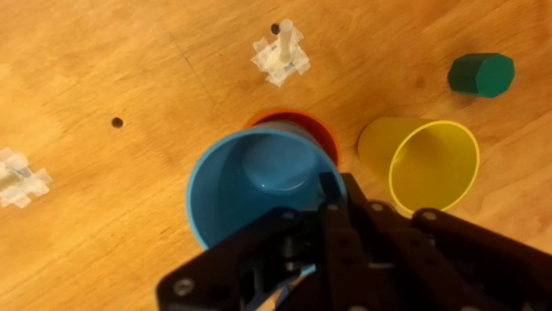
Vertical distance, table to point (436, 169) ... 48 mm
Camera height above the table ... 296 mm
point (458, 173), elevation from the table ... 71 mm
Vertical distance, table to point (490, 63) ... 40 mm
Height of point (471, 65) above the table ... 26 mm
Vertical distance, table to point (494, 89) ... 38 mm
